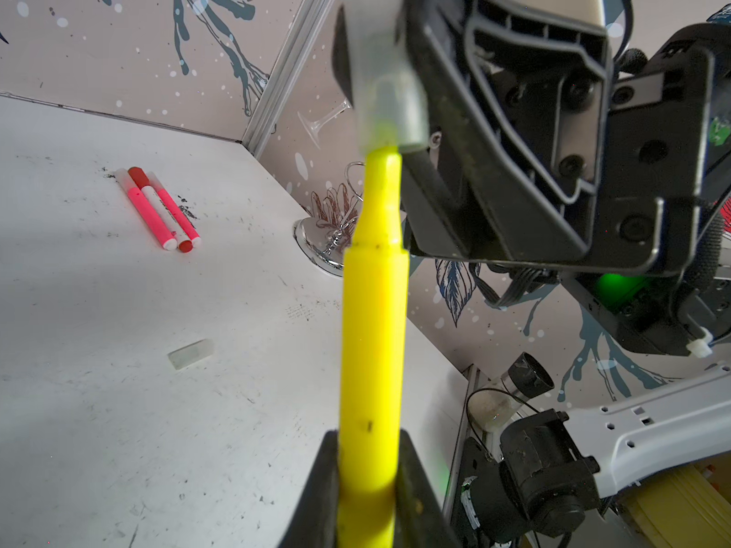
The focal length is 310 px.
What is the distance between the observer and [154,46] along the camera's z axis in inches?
19.88

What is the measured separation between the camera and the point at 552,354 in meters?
0.60

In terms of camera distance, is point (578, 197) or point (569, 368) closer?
point (578, 197)

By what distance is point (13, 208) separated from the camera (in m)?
0.29

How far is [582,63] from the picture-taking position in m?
0.09

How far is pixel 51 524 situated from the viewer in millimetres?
182

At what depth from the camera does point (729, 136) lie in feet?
0.47

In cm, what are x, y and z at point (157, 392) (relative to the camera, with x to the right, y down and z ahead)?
(-17.6, 9.4, 26.2)

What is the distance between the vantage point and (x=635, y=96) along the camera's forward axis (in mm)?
100

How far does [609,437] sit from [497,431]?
0.24m

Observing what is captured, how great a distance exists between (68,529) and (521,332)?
64.6cm

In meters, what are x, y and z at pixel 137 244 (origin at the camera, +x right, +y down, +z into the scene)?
(-0.262, -0.032, 0.351)

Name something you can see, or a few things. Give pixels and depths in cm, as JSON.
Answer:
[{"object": "yellow pen", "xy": [373, 322], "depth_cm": 6.7}, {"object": "loose whitish cap", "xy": [190, 353], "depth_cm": 30.3}]

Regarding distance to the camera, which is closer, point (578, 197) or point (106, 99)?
point (578, 197)

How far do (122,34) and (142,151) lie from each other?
0.552 feet

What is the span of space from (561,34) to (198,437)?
32.1 cm

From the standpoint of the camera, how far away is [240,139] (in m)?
0.76

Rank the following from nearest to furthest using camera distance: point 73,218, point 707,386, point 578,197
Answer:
point 578,197
point 707,386
point 73,218
